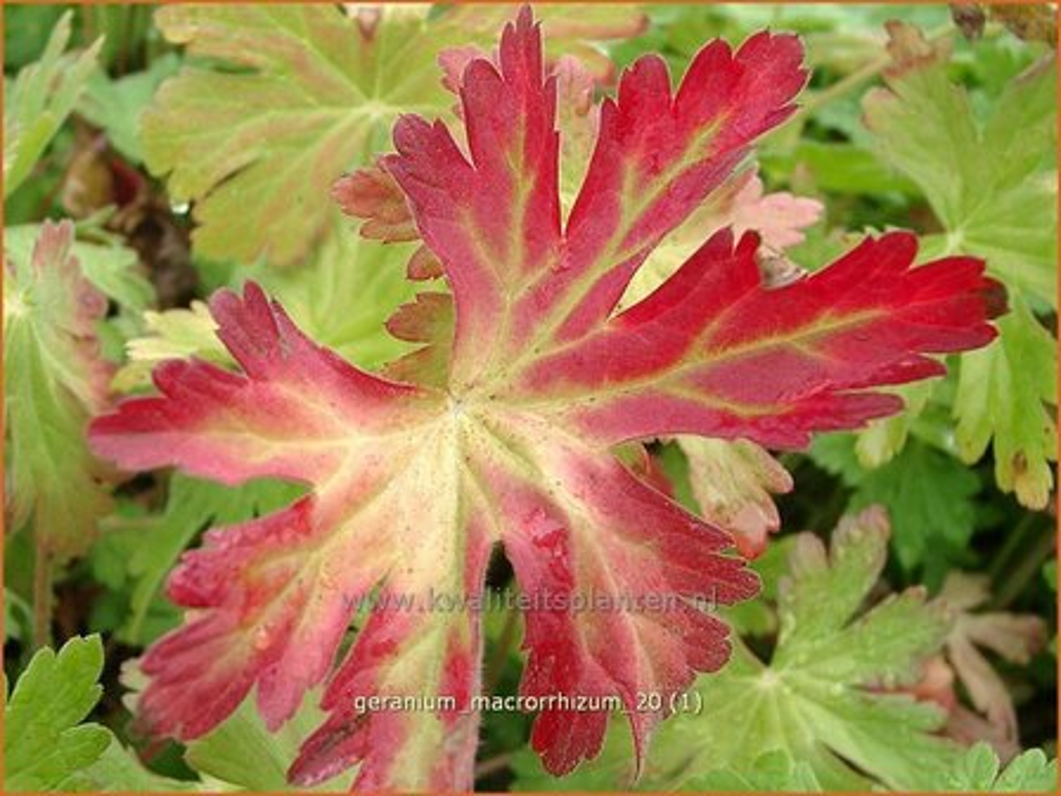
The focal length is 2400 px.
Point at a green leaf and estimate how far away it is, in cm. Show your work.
Location: (974, 162)
Endpoints: (891, 29), (1055, 302)
Span in the image = sqrt((1055 - 891)^2 + (302 - 29)^2) = 318 px
True span ≈ 3.9 cm
Distance from the camera = focal length * true span / span in the image = 2400 * 3.9 / 318 = 29.4 cm
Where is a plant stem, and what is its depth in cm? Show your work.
Location: (860, 76)
Endpoints: (796, 112), (950, 24)
Span in the image = sqrt((950 - 796)^2 + (112 - 24)^2) = 177 px
True span ≈ 2.3 cm
Distance from the camera = focal length * true span / span in the image = 2400 * 2.3 / 177 = 31.2 cm
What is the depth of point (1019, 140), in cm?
29.4
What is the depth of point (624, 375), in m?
0.233
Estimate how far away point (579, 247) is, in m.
0.232
